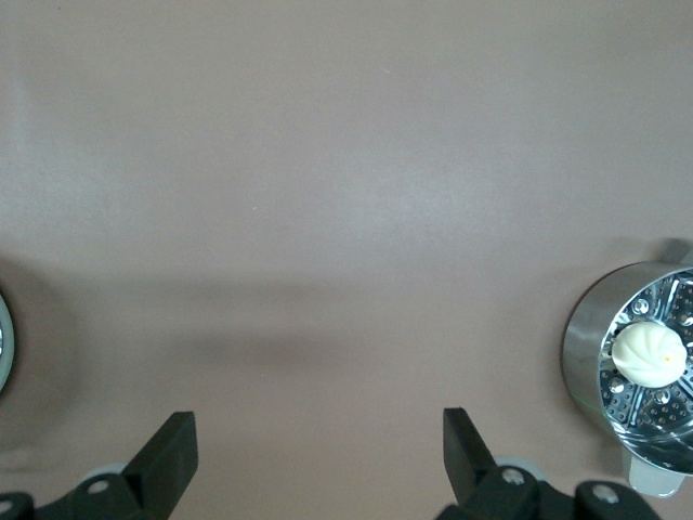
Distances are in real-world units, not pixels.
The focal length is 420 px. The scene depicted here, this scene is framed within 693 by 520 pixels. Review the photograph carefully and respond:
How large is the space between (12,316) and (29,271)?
0.207ft

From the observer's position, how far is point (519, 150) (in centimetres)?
51.3

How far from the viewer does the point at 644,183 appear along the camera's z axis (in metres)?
0.516

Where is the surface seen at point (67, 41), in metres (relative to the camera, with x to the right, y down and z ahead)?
(-0.342, -0.268, 0.505)

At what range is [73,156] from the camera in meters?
0.514

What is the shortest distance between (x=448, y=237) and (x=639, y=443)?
1.154ft

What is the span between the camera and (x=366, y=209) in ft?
1.699

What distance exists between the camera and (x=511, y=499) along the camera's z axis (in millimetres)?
95

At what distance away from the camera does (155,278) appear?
0.524m

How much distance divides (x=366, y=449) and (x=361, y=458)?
15mm

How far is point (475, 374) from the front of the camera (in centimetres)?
53.2

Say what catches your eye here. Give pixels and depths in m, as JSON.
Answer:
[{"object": "steamer pot", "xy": [638, 395], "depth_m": 0.531}]

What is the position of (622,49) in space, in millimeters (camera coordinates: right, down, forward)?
(331, -258, 504)

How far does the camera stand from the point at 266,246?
0.521 m

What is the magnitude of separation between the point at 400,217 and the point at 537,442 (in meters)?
0.342
